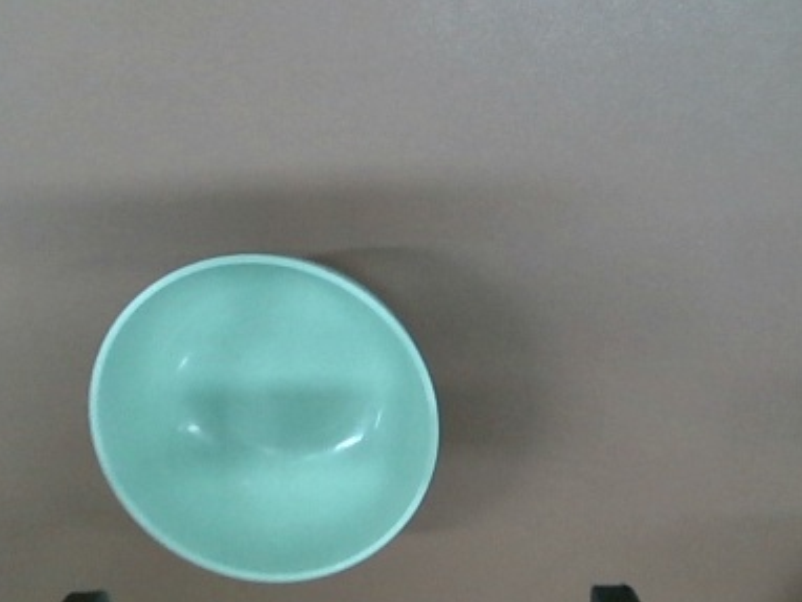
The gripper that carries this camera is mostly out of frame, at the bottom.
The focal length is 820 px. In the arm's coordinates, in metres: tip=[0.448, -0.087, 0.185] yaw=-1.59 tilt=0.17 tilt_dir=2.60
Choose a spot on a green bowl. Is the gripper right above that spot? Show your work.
Green bowl: at (265, 420)
Going straight down, the gripper lands at: (409, 356)
Gap right in the picture ≈ -0.067 m
Gap up in the picture ≈ -0.044 m
Picture right, in the arm's axes = (cos(yaw), sin(yaw)) = (cos(-1.59), sin(-1.59)) = (-0.019, -1.000)
Picture up, in the arm's axes = (-sin(yaw), cos(yaw)) = (1.000, -0.019)
Move = gap right · picture right + gap up · picture up = -0.067 · (-0.019, -1.000) + (-0.044) · (1.000, -0.019) = (-0.043, 0.068) m
New position = tip + move = (0.448, -0.087) + (-0.043, 0.068) = (0.405, -0.019) m
Distance to move = √((-0.043)² + 0.068²) = 0.080 m
Lined up (within 0.02 m)? 0.080 ≥ 0.02, so no
